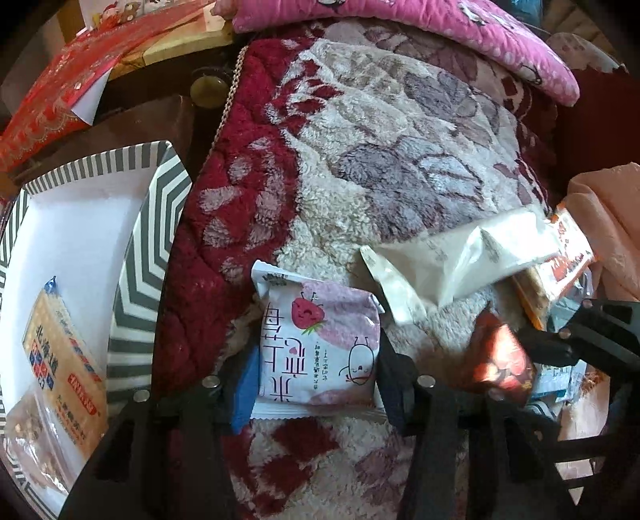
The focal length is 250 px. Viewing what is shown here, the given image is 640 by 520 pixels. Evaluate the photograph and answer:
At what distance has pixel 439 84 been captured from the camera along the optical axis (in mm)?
205

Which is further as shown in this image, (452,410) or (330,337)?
(330,337)

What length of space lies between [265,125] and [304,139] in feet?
0.135

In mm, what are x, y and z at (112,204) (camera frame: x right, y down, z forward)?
(-145, -46, 123)

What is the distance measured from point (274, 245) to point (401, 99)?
0.668ft

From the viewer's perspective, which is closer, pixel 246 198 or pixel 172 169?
pixel 172 169

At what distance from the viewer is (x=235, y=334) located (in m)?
0.125

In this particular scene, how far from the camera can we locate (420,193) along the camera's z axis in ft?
0.487

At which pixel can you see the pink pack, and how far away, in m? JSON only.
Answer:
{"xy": [317, 343], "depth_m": 0.098}

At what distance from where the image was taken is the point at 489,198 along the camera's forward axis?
0.171 metres

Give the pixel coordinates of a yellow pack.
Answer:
[64, 367]

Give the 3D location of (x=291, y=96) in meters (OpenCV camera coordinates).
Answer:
(-0.026, -0.164, 0.190)

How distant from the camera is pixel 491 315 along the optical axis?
0.332 feet

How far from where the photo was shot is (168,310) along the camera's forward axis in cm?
13.1

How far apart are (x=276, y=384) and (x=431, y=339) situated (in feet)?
0.288

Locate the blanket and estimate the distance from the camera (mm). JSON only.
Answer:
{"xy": [400, 159], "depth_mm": 165}

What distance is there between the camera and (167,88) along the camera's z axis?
298 mm

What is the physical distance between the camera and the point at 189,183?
0.409ft

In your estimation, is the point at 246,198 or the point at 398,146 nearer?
the point at 246,198

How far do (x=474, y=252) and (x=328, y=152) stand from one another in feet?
0.386
